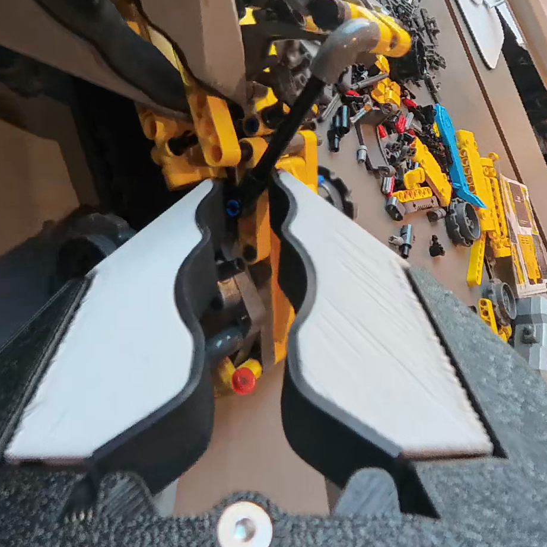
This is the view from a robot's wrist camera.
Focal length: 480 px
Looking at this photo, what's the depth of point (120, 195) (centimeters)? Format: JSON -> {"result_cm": 16}
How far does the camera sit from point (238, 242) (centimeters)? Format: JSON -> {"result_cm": 15}
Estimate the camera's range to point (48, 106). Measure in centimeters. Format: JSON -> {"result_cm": 15}
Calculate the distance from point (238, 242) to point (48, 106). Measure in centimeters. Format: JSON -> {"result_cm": 8}
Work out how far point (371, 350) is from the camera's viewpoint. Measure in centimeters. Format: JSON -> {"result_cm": 8}
